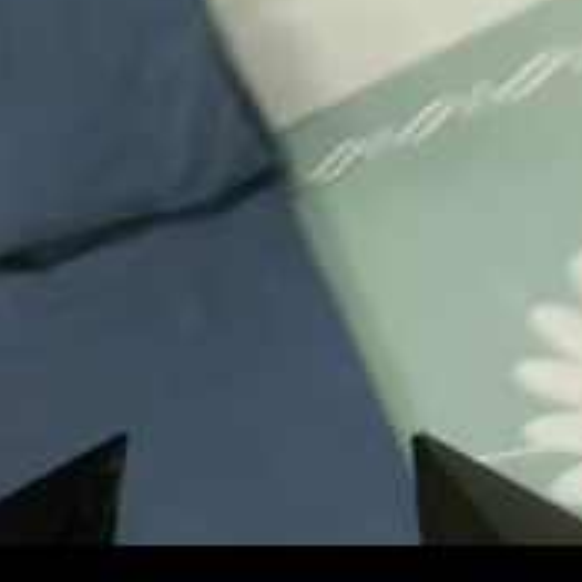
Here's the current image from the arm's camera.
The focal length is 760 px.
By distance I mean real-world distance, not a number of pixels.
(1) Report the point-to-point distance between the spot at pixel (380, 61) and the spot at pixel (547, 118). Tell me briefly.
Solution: About 5.8 centimetres.
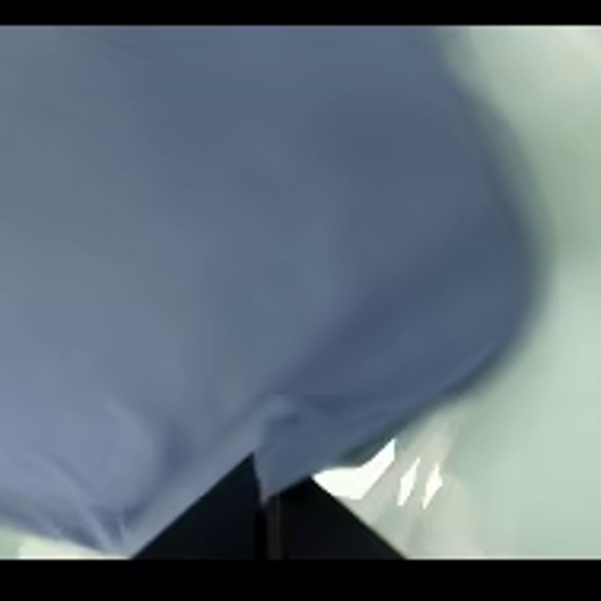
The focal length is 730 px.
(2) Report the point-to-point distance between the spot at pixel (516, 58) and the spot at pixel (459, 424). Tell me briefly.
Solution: About 10.1 centimetres.
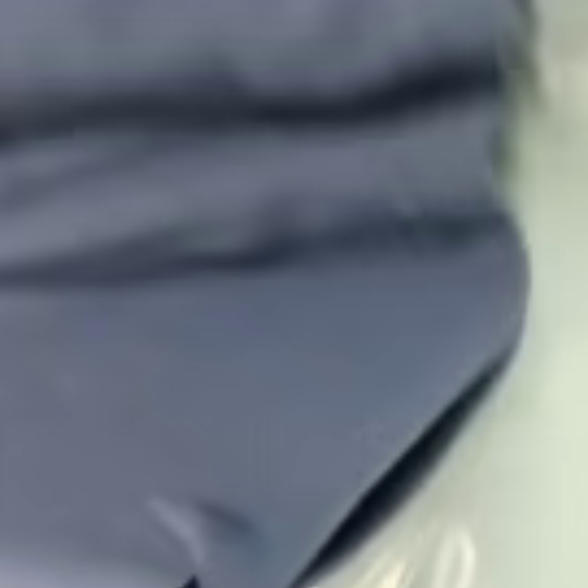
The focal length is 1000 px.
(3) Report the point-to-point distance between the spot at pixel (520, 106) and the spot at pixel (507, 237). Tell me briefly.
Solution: About 2.7 centimetres.
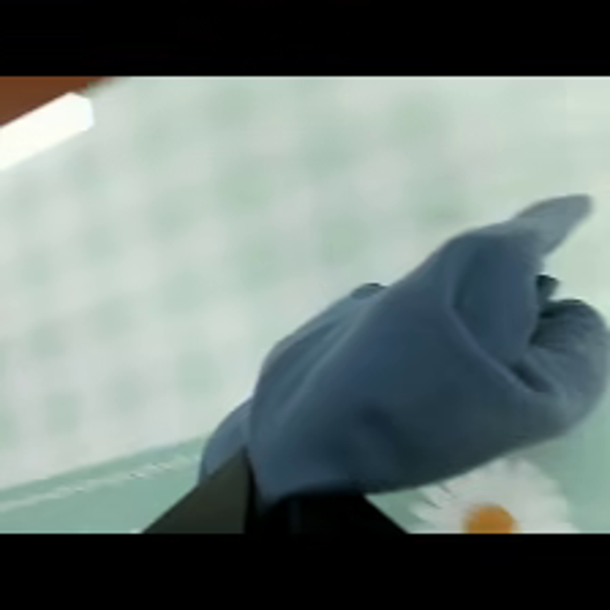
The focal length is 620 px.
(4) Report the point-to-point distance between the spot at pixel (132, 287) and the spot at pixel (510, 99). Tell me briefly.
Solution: About 37.2 centimetres.
